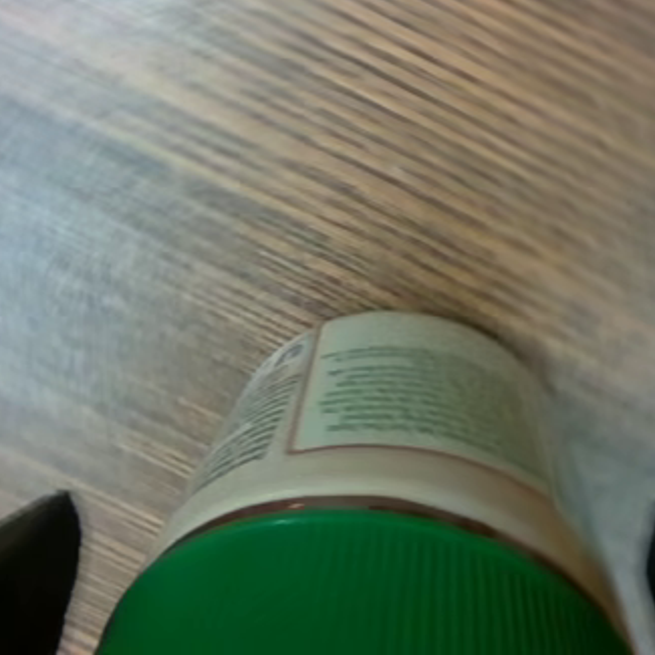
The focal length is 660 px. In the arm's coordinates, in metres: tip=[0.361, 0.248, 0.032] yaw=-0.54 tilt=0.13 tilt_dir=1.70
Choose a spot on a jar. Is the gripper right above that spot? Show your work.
Jar: at (365, 535)
Where the gripper would land: (379, 393)
Gap right in the picture ≈ 0.003 m
Gap up in the picture ≈ 0.019 m (measured in the arm's xy plane; from this camera angle, the point appears below the landing spot)
Picture right, in the arm's axes = (cos(yaw), sin(yaw)) = (cos(-0.54), sin(-0.54)) = (0.858, -0.514)
Picture up, in the arm's axes = (-sin(yaw), cos(yaw)) = (0.514, 0.858)
Move = gap right × picture right + gap up × picture up = 0.003 × (0.858, -0.514) + 0.019 × (0.514, 0.858) = (0.012, 0.015) m
New position = tip + move = (0.361, 0.248) + (0.012, 0.015) = (0.373, 0.263) m
Length of the move = √(0.012² + 0.015²) = 0.019 m
Lined up (within 0.02 m)? 0.019 < 0.02, so yes
